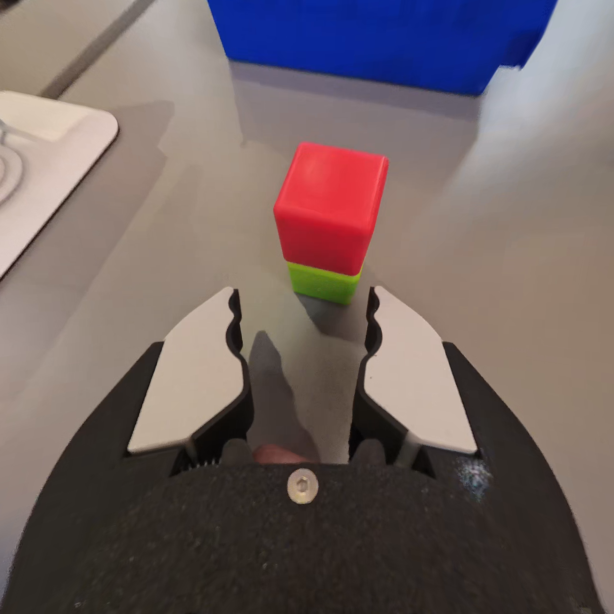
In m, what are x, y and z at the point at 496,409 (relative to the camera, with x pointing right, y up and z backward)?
(0.050, -0.027, -0.067)

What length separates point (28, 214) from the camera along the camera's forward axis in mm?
208

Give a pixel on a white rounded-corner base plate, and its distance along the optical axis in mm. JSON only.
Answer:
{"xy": [50, 159], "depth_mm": 229}

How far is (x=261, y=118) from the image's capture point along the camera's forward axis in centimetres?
24.6

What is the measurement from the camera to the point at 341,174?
0.352ft

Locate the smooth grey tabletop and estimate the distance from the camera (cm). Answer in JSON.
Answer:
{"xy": [465, 265], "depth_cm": 18.4}

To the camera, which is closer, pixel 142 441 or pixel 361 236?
pixel 142 441

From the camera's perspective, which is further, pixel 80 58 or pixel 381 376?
pixel 80 58

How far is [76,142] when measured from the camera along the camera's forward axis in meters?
0.236

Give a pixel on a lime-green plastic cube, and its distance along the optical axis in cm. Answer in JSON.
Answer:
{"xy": [322, 286], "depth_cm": 15.5}

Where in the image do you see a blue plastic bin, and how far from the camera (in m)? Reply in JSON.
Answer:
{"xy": [365, 36], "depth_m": 0.226}

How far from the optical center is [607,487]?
13.5 cm

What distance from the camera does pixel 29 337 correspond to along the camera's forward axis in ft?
0.576

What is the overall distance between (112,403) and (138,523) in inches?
1.38

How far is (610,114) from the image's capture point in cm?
23.1

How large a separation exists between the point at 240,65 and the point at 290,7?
3.09 inches

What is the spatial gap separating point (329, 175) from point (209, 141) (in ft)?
0.620

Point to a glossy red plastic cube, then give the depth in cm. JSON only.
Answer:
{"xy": [327, 212], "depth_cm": 10.2}

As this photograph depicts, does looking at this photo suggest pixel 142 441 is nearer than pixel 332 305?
Yes

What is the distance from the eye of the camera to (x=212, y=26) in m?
0.305

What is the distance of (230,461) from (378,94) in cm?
32.2

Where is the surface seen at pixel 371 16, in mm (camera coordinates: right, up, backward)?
(53, 239, -212)
